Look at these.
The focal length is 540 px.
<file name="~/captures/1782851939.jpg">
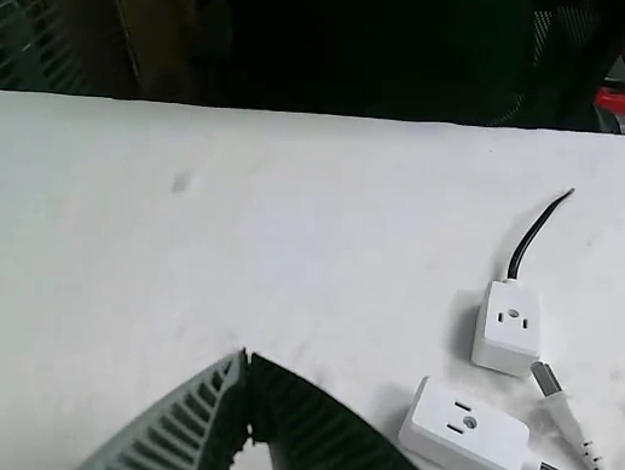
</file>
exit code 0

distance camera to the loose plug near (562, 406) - 0.248 metres
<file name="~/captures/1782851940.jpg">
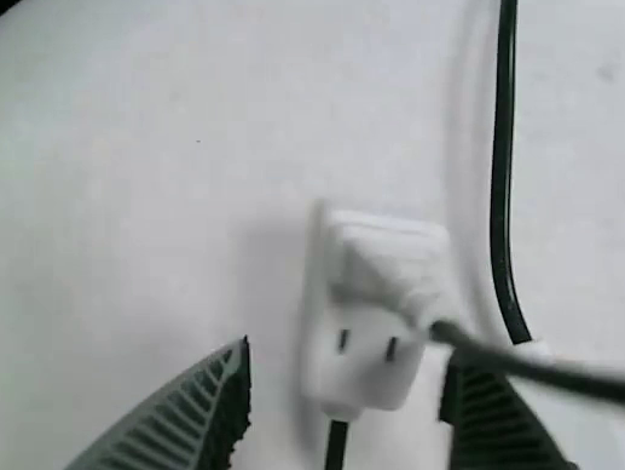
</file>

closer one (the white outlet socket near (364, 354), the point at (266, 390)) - The white outlet socket near (364, 354)
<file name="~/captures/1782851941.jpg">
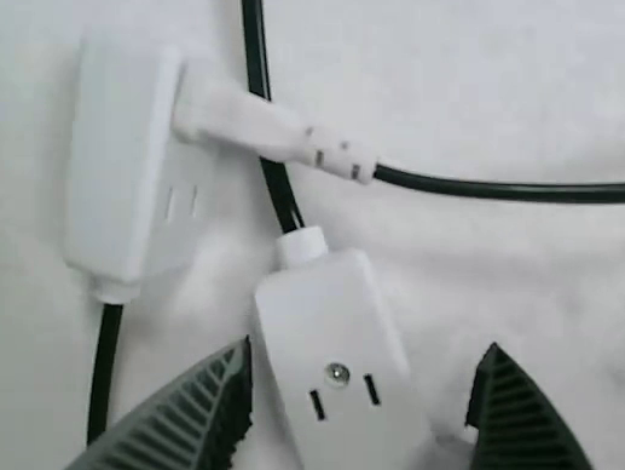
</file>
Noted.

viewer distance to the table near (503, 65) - 0.127 metres
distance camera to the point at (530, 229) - 0.130 metres
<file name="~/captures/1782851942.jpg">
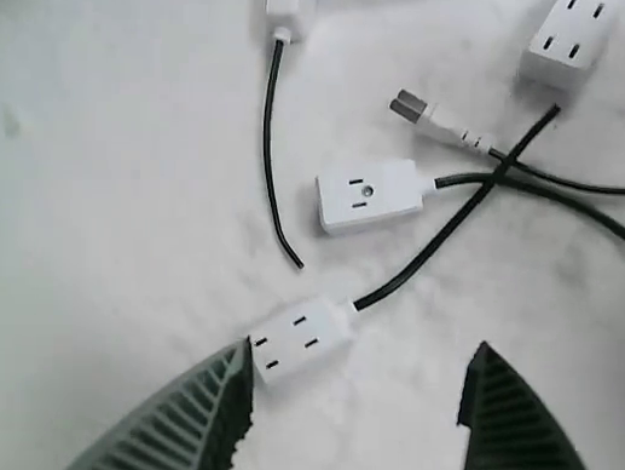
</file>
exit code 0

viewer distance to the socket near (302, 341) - 0.277 metres
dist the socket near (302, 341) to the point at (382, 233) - 0.068 metres
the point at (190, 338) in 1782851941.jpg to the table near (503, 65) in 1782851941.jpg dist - 0.099 metres
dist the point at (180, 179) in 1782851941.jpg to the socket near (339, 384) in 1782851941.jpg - 0.055 metres
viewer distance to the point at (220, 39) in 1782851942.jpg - 0.331 metres
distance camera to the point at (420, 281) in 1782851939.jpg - 0.326 metres
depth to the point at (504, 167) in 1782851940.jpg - 0.168 metres
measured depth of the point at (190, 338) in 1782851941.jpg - 0.138 metres
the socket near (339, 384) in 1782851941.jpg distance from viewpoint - 0.116 metres
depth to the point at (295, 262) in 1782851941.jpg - 0.121 metres
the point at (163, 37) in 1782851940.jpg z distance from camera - 0.201 metres
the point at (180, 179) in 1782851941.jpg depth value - 0.115 metres
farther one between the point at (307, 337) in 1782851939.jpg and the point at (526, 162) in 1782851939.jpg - The point at (526, 162) in 1782851939.jpg
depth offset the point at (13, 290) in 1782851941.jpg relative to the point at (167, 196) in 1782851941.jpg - 0.028 metres
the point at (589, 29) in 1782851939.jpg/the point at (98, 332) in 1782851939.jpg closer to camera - The point at (98, 332) in 1782851939.jpg
